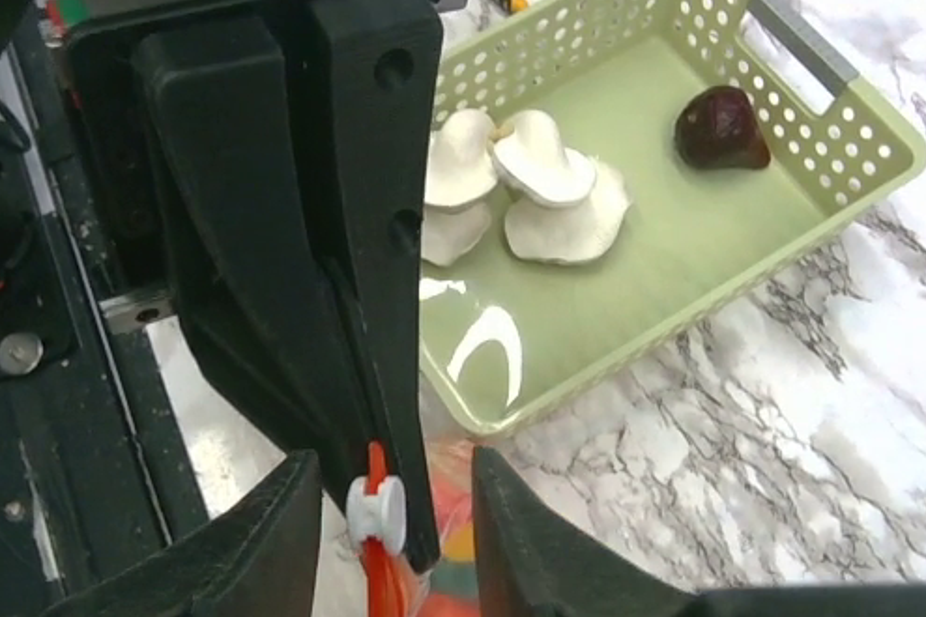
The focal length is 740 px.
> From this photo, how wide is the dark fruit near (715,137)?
4.9 cm.
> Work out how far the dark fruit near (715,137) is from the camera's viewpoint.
45.4 cm.
